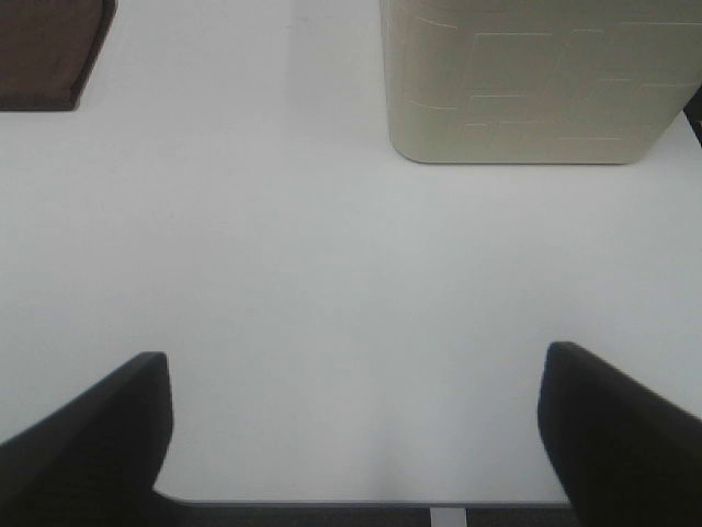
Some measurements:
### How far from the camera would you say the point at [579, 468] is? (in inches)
4.1 inches

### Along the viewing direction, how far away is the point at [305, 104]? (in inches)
18.6 inches

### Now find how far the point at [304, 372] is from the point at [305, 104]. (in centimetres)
24.0 centimetres

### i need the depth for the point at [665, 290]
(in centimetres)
37.7 centimetres

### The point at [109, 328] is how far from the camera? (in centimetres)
35.6 centimetres

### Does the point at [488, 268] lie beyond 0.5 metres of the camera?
no

